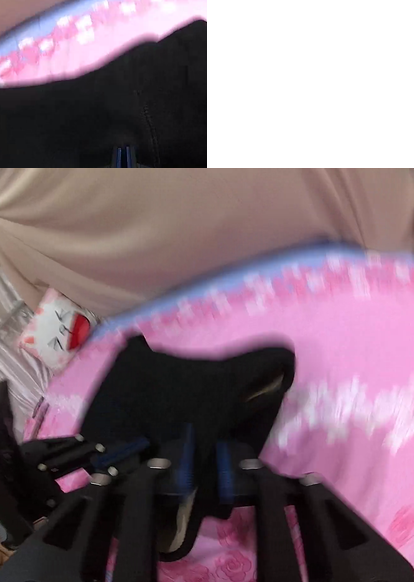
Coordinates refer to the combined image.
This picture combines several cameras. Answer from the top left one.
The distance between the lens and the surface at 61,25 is 44.6 centimetres.
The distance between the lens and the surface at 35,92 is 22.5 centimetres.
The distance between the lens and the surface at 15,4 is 39.8 centimetres.
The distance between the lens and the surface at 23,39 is 44.9 centimetres.
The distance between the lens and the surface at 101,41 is 35.0 centimetres.
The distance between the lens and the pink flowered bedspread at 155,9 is 40.8 centimetres.
